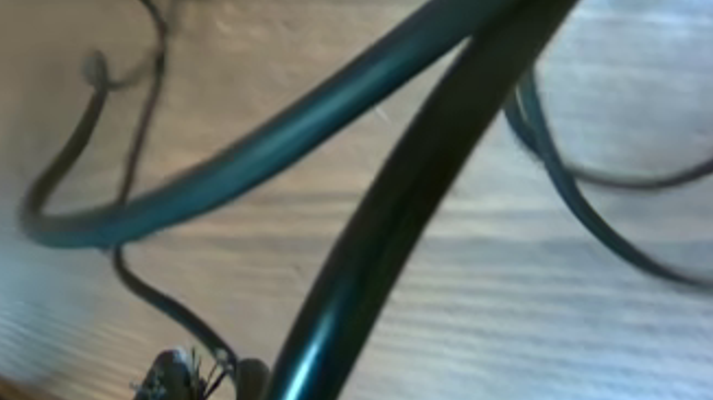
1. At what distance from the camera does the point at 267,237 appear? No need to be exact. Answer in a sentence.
The camera is 38 cm from the point at 267,237.
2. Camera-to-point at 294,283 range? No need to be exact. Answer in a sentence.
The camera is 38 cm from the point at 294,283.
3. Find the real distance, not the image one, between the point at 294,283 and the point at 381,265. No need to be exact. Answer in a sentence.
I get 31 cm.
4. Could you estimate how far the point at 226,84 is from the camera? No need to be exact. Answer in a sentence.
Its depth is about 37 cm.
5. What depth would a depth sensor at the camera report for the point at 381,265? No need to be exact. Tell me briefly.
Close to 7 cm.
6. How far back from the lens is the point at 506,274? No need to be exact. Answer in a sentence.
I'd say 33 cm.
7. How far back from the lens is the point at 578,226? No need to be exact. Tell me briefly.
Depth: 32 cm.
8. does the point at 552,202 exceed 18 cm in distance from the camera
yep
